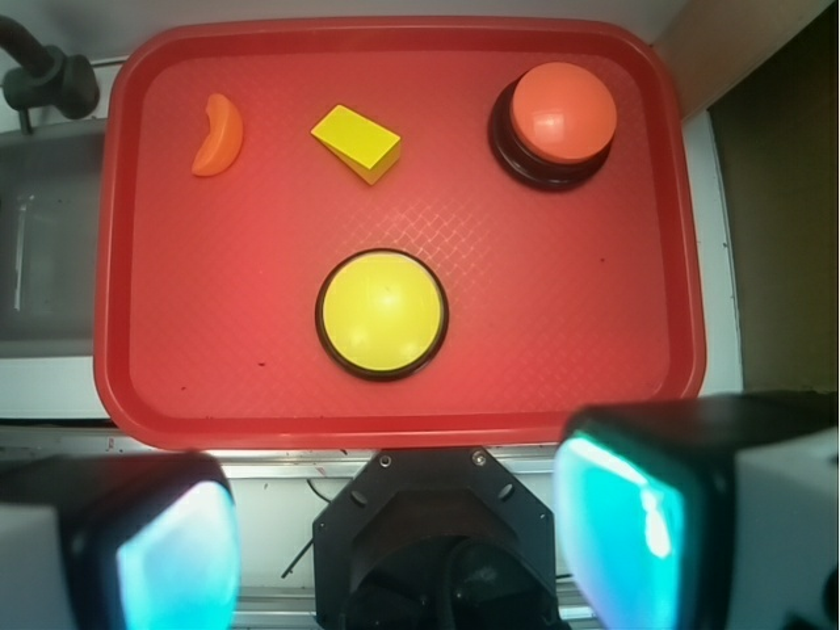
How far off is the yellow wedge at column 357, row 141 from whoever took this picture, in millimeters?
281 mm
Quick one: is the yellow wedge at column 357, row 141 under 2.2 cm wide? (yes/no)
no
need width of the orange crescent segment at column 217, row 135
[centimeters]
2.3 cm
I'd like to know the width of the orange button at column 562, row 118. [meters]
0.070 m
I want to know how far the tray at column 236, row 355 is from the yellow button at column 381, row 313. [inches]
4.2 in
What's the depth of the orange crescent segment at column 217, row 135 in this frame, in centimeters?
28.4 cm
